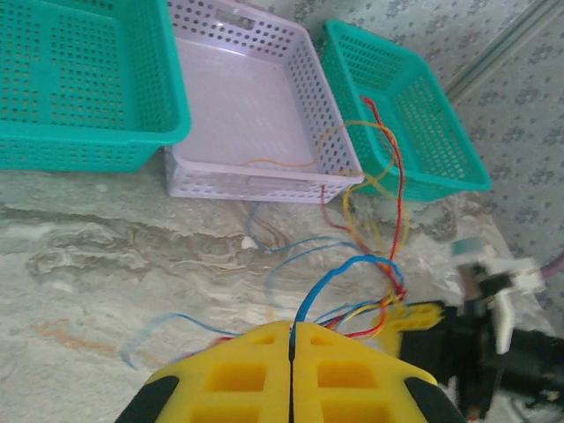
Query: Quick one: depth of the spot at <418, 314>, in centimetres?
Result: approx. 31.3cm
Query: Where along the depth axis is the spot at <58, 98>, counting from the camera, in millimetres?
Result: approx. 409mm
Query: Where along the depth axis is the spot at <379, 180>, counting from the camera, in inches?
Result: approx. 20.5in
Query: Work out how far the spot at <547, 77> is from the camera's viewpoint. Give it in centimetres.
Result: approx. 72.3cm
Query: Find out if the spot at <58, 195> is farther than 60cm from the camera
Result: no
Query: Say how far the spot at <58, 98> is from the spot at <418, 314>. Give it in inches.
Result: approx. 18.3in
